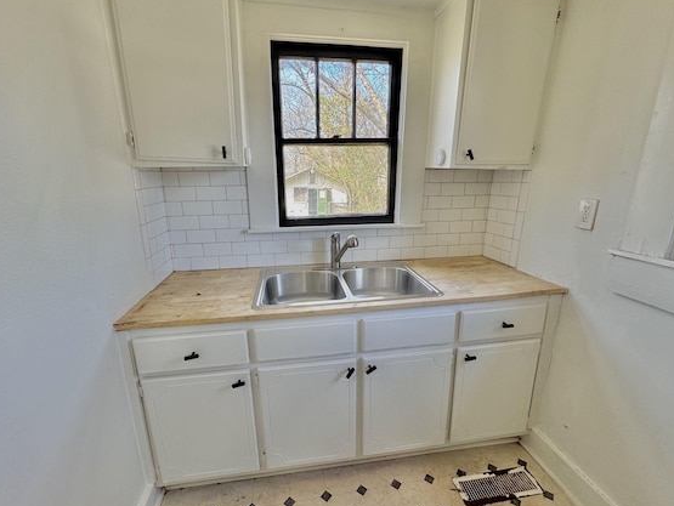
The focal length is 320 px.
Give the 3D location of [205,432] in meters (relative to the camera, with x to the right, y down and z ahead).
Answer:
(-0.57, 0.78, 1.36)

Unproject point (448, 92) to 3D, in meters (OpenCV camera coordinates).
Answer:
(0.57, -0.81, 1.62)

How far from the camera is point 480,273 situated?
1744mm

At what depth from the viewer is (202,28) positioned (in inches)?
50.8

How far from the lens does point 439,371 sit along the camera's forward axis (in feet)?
4.89

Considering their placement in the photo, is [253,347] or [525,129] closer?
[253,347]

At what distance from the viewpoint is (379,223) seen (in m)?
1.94

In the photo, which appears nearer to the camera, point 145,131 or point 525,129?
point 145,131

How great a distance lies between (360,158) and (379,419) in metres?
1.41

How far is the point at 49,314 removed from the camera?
88cm

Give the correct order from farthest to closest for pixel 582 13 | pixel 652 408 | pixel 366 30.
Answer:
pixel 366 30 > pixel 582 13 > pixel 652 408

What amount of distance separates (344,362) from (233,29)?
4.95ft

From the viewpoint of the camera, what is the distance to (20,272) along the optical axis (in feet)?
2.58

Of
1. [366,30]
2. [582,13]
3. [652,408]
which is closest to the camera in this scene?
[652,408]

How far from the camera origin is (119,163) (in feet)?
4.19

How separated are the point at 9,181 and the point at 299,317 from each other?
0.94 m

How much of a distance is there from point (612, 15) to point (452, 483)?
2134mm

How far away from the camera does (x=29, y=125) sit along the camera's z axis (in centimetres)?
85

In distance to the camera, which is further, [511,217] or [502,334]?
[511,217]

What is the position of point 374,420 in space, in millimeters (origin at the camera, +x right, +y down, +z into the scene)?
(182, 806, 1496)

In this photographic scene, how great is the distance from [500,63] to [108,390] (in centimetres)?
214

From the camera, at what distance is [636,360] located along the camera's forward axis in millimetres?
1211

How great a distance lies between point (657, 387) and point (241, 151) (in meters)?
1.91
